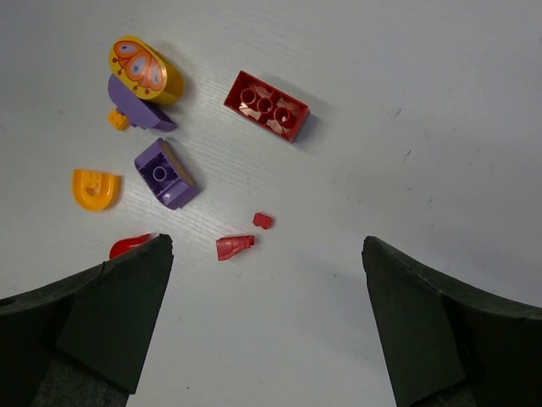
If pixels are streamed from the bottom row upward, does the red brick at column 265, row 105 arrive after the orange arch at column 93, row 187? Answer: Yes.
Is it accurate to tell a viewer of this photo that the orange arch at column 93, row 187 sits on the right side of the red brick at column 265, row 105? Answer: No.
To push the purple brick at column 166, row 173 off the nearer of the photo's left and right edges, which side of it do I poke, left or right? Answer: Right.
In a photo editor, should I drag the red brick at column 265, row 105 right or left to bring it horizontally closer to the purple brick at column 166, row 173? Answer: Left.
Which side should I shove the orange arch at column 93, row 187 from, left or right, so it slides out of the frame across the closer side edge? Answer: Right.
